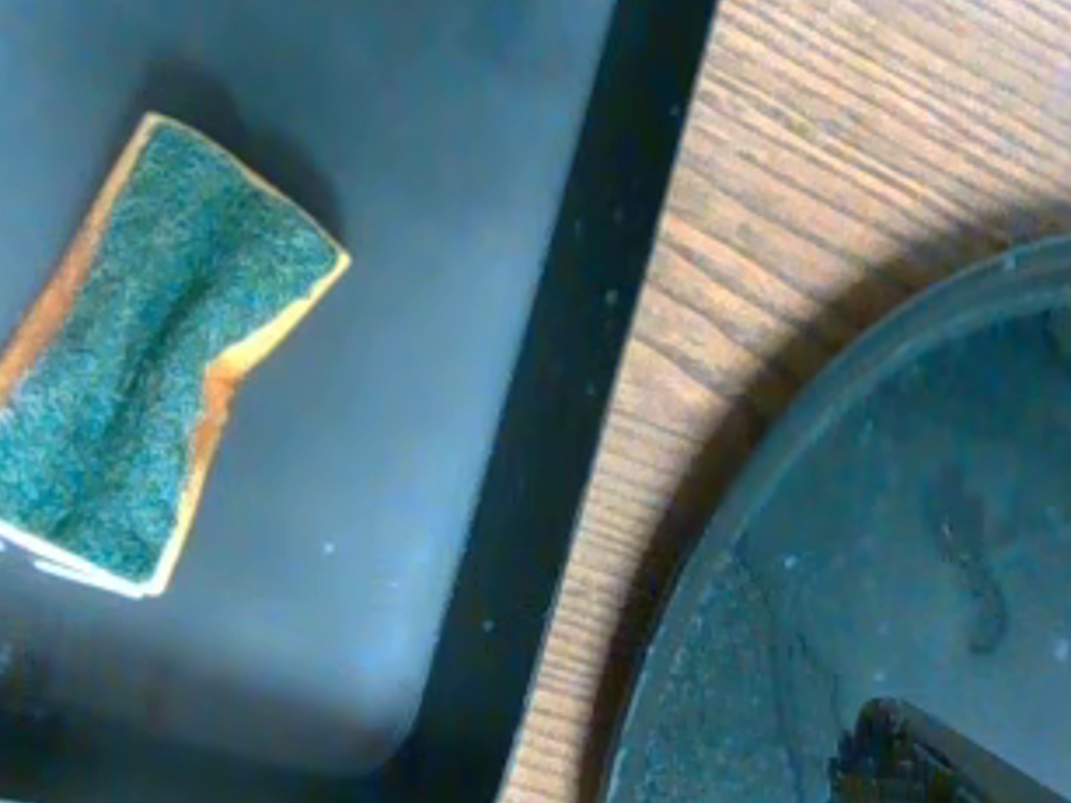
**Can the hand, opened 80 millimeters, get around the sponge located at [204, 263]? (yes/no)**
Yes

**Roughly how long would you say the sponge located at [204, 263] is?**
91 millimeters

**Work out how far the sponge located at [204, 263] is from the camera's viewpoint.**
237 millimeters

